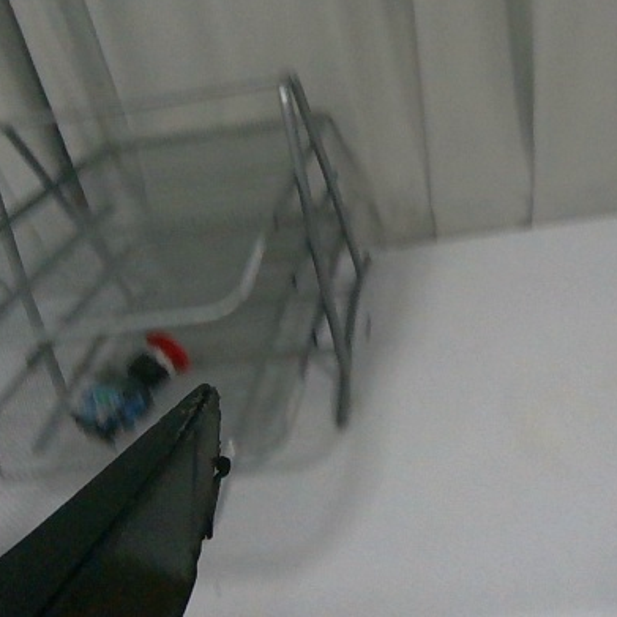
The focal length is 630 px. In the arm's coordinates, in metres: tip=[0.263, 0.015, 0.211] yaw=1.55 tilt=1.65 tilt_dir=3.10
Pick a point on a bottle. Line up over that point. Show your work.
Bottle: at (133, 381)
Spot straight below the gripper: below the image
Offset right in the image ≈ -0.225 m
Offset up in the image ≈ 0.269 m
Image right, in the arm's axes = (cos(yaw), sin(yaw)) = (cos(1.55), sin(1.55)) = (0.021, 1.000)
Image up, in the arm's axes = (-sin(yaw), cos(yaw)) = (-1.000, 0.021)
Move = offset right · image right + offset up · image up = -0.225 · (0.021, 1.000) + 0.269 · (-1.000, 0.021) = (-0.274, -0.219) m
Goal = tip + move = (0.263, 0.015) + (-0.274, -0.219) = (-0.011, -0.204) m
Length of the move = √((-0.274)² + (-0.219)²) = 0.351 m
Lined up before the move (within 0.02 m)? 0.351 ≥ 0.02, so no
